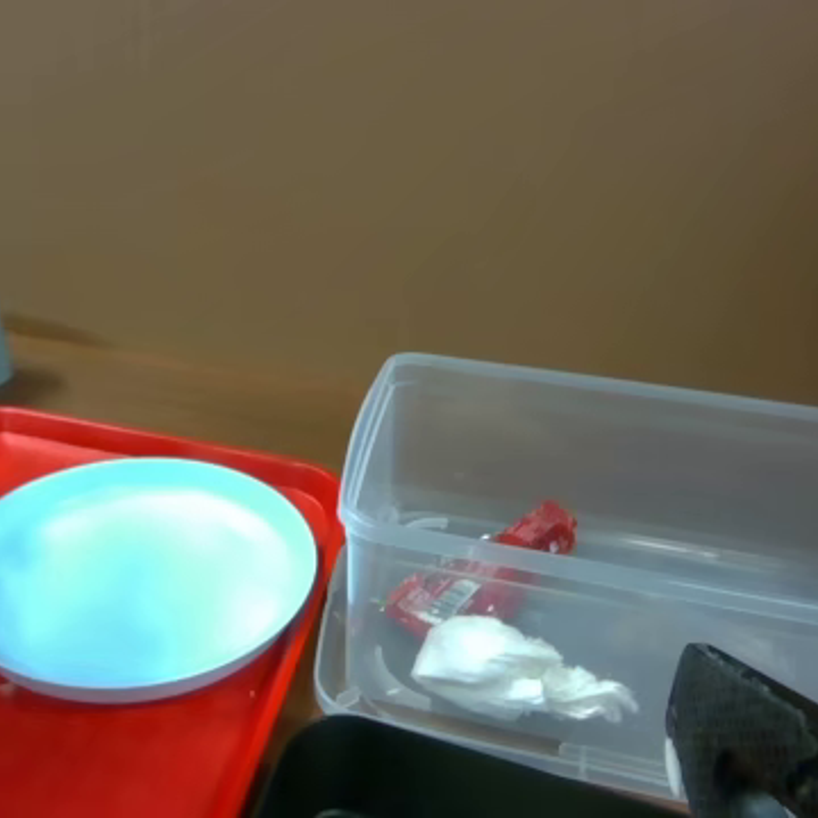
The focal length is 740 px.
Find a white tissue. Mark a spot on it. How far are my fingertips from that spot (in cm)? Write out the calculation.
Where the fingertips would meet: at (314, 676), depth ≈ 9.5 cm
White tissue: at (491, 669), depth ≈ 29.5 cm
Forward = object depth - fingertip depth = 29.5 - 9.5 = 20.0 cm
Right of the fingertips ≈ 7.1 cm
Down from the fingertips ≈ 7.1 cm
Total distance = √(forward² + right² + down²) = √(20.0² + 7.1² + 7.1²) = 22.4 cm
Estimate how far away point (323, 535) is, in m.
0.43
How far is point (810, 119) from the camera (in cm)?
48.4
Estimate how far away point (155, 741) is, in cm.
29.9
